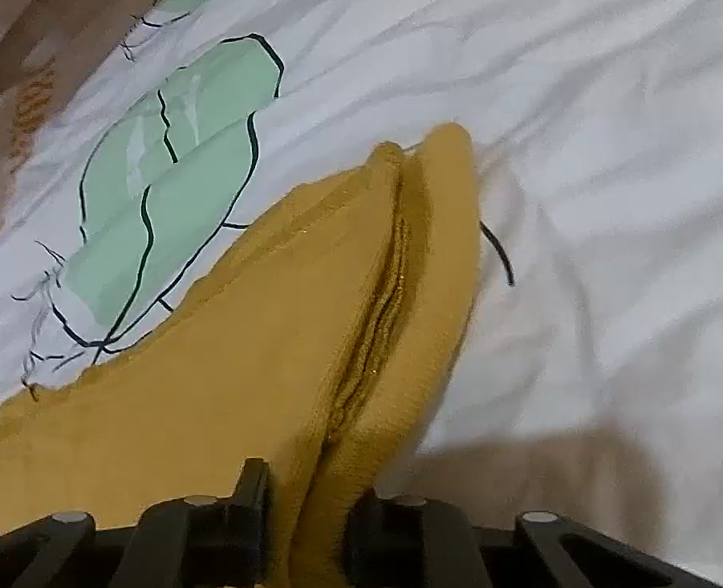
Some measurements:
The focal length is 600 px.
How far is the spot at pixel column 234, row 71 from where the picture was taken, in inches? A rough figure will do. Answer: 14 in
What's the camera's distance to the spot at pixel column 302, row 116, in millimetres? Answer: 290 mm
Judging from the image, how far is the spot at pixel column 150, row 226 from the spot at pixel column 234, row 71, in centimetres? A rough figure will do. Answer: 11 cm
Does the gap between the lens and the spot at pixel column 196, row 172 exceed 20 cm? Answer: yes
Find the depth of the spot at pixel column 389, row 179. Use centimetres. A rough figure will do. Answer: 18 cm
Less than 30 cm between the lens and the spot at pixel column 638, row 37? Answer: yes
